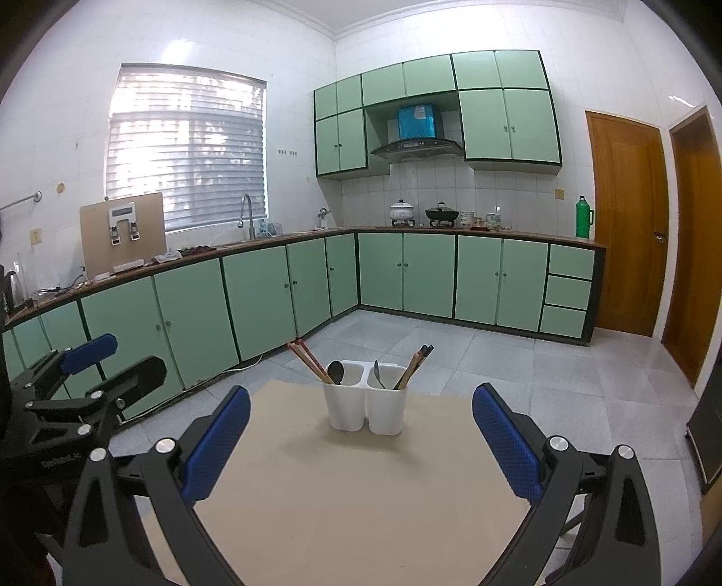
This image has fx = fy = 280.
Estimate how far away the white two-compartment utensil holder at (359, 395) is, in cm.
47.0
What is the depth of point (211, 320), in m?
1.410
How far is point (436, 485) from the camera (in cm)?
35.0
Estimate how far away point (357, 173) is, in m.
2.584
